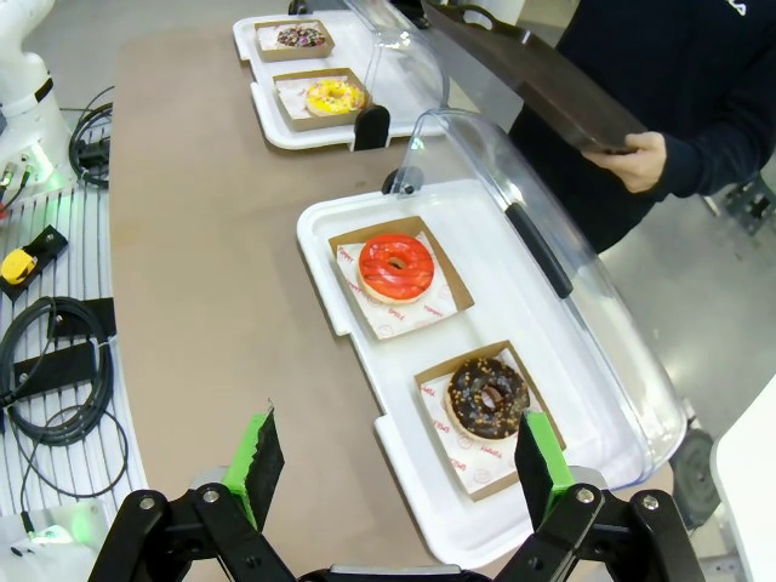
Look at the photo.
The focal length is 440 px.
(1) If the chocolate donut @ 486,399 and the yellow sprinkled donut @ 330,97 traded places, would the yellow sprinkled donut @ 330,97 then be on the right or left of the chocolate donut @ 486,399 in the photo?
[A] right [B] left
Solution: [A]
(2) If the yellow sprinkled donut @ 330,97 is to end up where the chocolate donut @ 486,399 is now, must it go right or left in the camera view?
[A] right [B] left
Solution: [A]
